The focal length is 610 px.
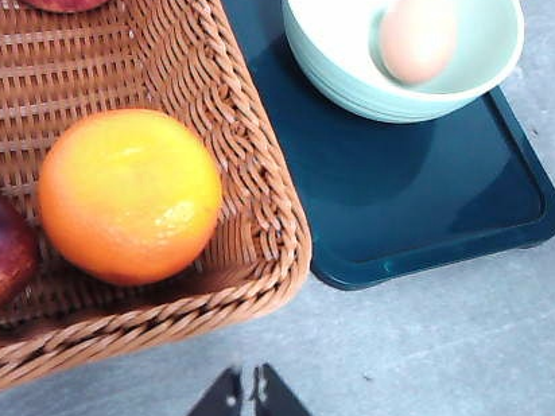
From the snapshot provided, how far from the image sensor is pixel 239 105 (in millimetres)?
278

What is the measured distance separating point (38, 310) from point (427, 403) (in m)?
0.19

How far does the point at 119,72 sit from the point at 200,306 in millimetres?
161

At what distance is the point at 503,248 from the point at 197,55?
19.7 cm

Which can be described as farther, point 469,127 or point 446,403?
point 469,127

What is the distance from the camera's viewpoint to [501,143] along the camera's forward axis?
1.280ft

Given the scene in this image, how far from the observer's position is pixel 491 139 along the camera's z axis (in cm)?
39.0

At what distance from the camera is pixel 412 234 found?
1.121 ft

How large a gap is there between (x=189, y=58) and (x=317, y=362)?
0.534 feet

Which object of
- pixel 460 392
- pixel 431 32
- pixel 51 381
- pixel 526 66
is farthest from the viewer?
pixel 526 66

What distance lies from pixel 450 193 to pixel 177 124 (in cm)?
17.8

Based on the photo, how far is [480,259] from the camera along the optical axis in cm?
35.0

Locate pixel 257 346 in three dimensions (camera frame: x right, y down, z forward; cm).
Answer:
(-0.9, 6.7, 29.3)

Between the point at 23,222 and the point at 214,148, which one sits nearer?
the point at 23,222

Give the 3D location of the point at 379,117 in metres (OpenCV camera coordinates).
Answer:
(0.055, -0.049, 0.340)

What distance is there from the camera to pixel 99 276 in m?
0.25

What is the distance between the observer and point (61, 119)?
0.31 meters

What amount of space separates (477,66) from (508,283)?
123 mm

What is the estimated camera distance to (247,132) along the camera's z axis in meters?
0.28

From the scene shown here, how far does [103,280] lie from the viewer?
27.1 cm

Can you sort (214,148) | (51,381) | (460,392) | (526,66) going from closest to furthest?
(51,381) → (214,148) → (460,392) → (526,66)

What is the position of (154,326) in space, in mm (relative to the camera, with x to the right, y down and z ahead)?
(-46, 44, 225)

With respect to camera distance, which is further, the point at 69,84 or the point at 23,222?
the point at 69,84
